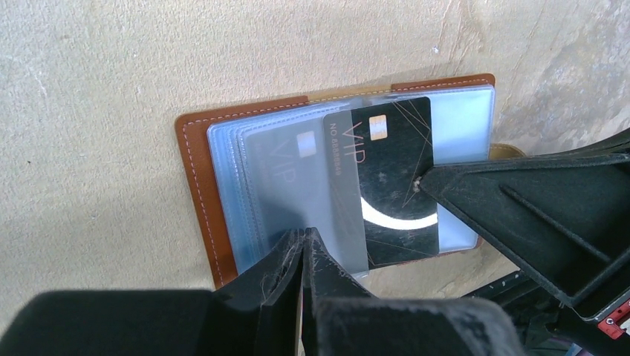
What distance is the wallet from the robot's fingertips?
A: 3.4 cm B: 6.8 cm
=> B: 6.8 cm
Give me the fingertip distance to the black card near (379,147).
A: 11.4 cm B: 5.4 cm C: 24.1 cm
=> B: 5.4 cm
